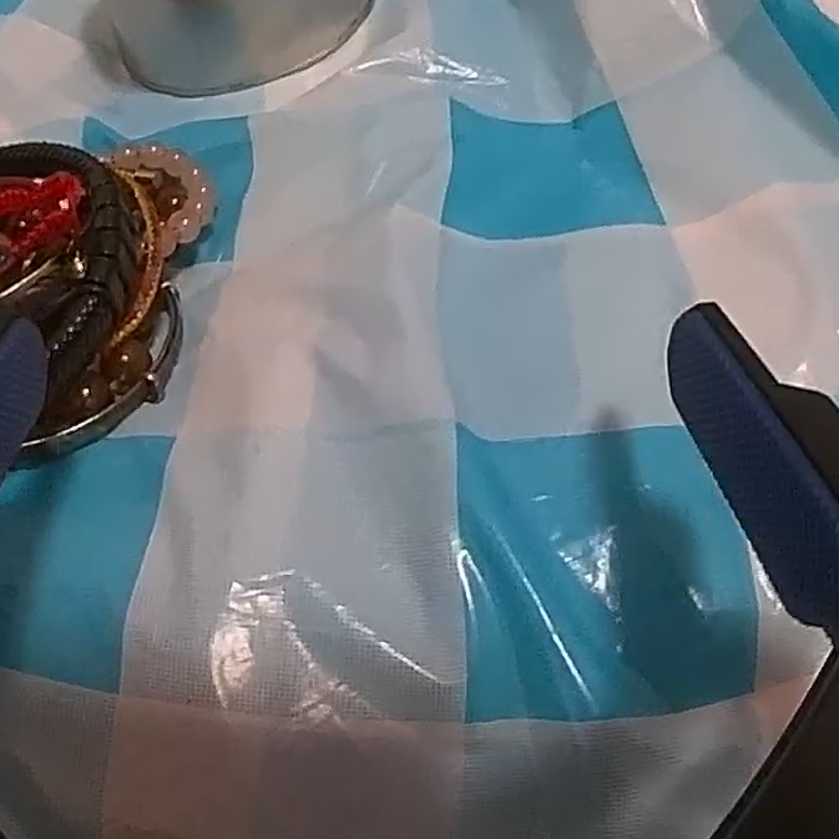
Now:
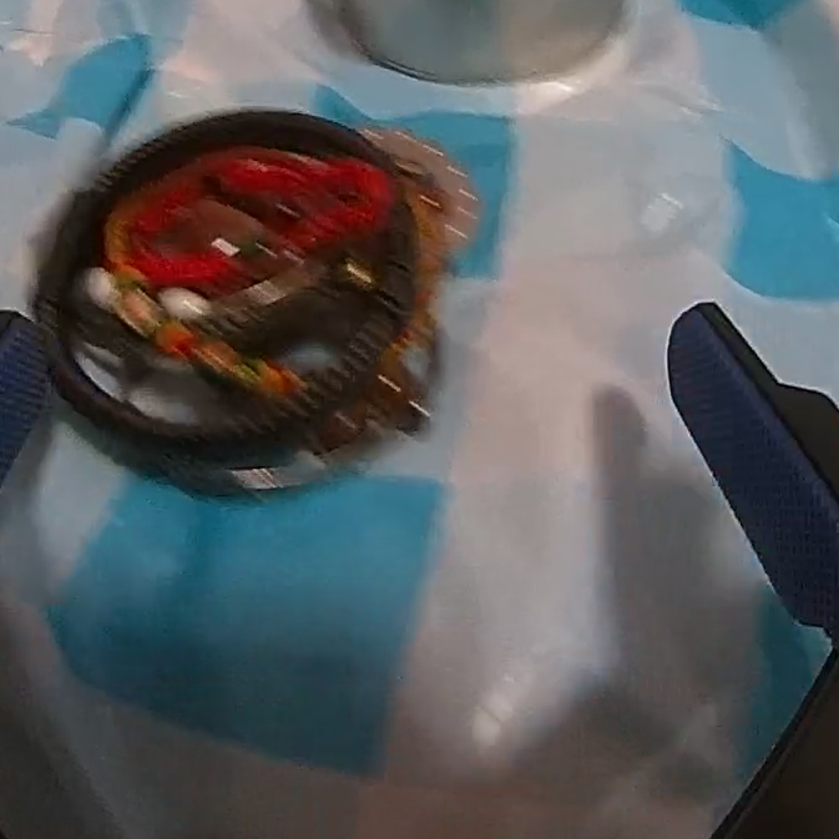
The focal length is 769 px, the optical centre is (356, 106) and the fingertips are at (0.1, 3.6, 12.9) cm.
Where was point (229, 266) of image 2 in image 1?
out of view
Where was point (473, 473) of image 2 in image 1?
[196, 427]
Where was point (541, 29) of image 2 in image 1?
[284, 31]
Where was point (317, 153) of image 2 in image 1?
[42, 173]
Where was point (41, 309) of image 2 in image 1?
out of view
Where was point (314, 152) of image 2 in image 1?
[41, 172]
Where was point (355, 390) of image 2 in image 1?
[92, 368]
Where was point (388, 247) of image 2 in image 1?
[98, 241]
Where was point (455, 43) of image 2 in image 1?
[205, 58]
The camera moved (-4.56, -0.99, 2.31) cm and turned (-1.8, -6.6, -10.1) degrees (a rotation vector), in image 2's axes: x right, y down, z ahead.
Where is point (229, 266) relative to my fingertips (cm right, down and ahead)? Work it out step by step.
In image 1: out of view, so can't triangulate
Estimated depth ≈ 13.6 cm
Right of the camera = (x - centre x) · depth / focal length = (229 - 356) · 13.6 / 769 = -2.2 cm
Down from the camera = (y - centre y) · depth / focal length = (266 - 106) · 13.6 / 769 = 2.8 cm
From the fingertips = (right, down, depth) - fingertips = (-2.2, 2.8, 13.6) - (0.1, 3.6, 12.9) = (-2.3, -0.8, 0.7) cm
Is that point where the fingertips would close? maybe
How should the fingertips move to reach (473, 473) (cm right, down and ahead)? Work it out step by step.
In image 1: (196, 427)
Lens distortion: too large to triangulate
Estimated depth ≈ 12.1 cm
Right of the camera ≈ 2.0 cm
Down from the camera ≈ 6.3 cm
From the fingertips = (right, down, depth) - fingertips = (2.0, 6.3, 12.1) - (0.1, 3.6, 12.9) = (1.9, 2.7, -0.8) cm
Is that point where the fingertips would close? no
